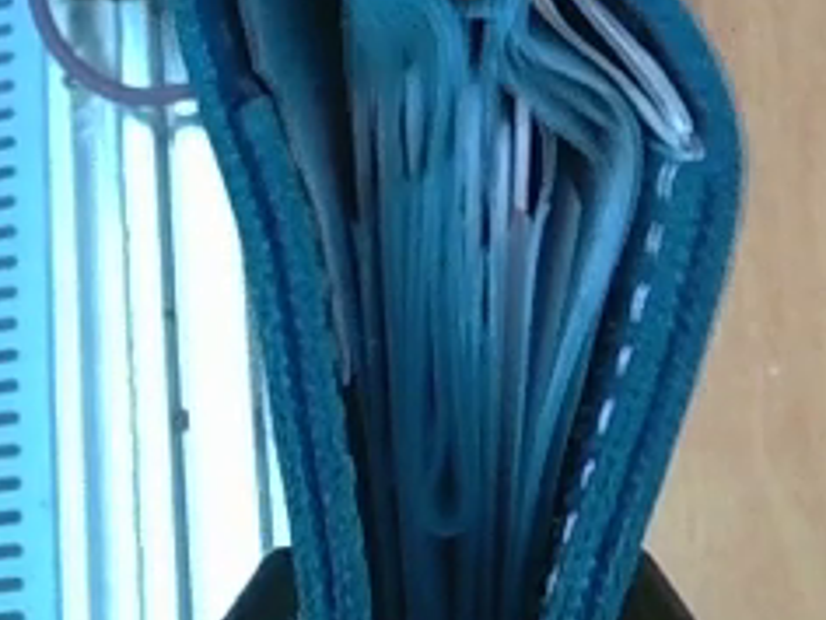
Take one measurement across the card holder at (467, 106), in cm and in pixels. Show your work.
Actual size: about 2.3 cm
Opposite edges: (274, 427), (702, 353)
Size in the image = sqrt((702 - 274)^2 + (427 - 353)^2) = 434 px
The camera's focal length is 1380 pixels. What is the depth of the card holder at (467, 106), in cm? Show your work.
Distance = focal length * actual size / size in the image = 1380 * 2.3 / 434 = 7.3 cm
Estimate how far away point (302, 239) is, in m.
0.073
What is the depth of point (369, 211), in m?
0.078
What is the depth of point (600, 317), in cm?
7.5
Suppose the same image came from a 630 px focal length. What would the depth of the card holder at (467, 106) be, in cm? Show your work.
Distance = focal length * actual size / size in the image = 630 * 2.3 / 434 = 3.3 cm
